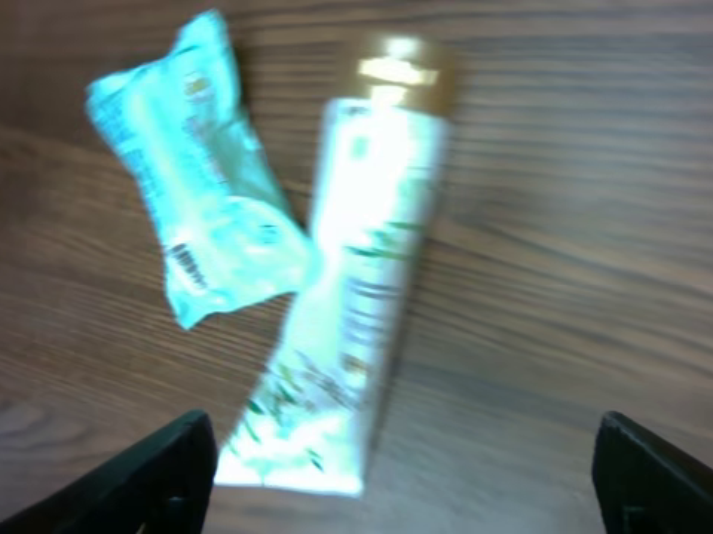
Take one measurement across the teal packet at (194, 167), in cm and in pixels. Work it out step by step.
Physical size ≈ 11.7 cm
Endpoints: (153, 61), (247, 304)
Apparent size = sqrt((247 - 153)^2 + (304 - 61)^2) = 261 px
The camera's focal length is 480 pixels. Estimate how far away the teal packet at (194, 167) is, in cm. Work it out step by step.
Distance from the camera = focal length * physical size / apparent size = 480 * 11.7 / 261 = 21.5 cm
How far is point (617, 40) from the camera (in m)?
0.20
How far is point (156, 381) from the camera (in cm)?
26.7
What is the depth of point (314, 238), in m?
0.21
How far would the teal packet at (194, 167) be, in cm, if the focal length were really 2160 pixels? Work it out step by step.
Distance from the camera = focal length * physical size / apparent size = 2160 * 11.7 / 261 = 96.8 cm
